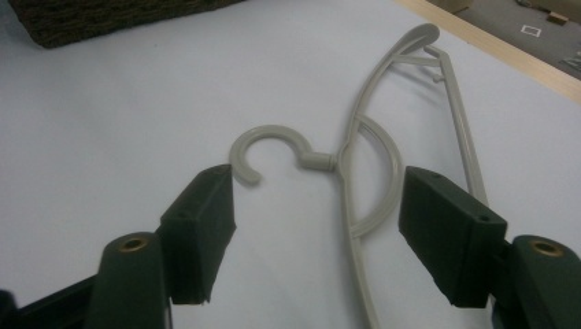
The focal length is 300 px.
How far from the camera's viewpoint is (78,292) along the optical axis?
0.06m

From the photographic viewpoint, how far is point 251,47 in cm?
33.2

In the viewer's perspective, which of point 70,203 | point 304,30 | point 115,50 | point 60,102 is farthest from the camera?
point 304,30

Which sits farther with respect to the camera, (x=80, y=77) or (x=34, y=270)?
(x=80, y=77)

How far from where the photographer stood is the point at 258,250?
197 millimetres

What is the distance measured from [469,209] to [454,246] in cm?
1.0

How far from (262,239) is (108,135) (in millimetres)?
157

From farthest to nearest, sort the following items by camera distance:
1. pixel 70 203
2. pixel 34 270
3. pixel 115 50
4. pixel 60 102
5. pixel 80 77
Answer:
pixel 115 50 → pixel 80 77 → pixel 60 102 → pixel 70 203 → pixel 34 270

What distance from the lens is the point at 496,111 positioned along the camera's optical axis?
296 mm

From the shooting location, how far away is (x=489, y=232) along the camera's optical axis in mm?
69

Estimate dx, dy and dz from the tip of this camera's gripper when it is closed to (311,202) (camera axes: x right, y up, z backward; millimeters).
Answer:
(7, -21, -108)

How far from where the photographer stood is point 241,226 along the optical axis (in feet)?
0.68

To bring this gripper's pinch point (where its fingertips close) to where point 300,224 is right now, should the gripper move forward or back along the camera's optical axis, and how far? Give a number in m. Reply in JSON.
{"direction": "forward", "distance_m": 0.097}

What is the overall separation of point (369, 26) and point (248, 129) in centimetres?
23.2

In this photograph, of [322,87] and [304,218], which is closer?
[304,218]

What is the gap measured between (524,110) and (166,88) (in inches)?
14.06

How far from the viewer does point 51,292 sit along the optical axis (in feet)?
0.57

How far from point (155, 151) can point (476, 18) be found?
2215mm

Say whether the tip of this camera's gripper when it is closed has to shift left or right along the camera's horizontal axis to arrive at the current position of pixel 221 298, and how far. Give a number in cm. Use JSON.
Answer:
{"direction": "left", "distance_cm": 5.0}

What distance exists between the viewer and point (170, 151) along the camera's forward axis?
23.9cm

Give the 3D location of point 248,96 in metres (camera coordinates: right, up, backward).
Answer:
(-0.039, 0.064, -0.284)

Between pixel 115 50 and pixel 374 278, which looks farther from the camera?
pixel 115 50

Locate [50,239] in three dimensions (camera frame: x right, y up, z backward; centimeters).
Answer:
(-15.5, -4.8, -19.1)

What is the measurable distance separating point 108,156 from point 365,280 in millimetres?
209

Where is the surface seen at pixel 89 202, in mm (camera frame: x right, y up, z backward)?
(-141, -27, -208)

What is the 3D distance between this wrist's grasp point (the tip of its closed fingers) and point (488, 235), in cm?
5.8

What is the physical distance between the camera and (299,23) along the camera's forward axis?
0.37 metres
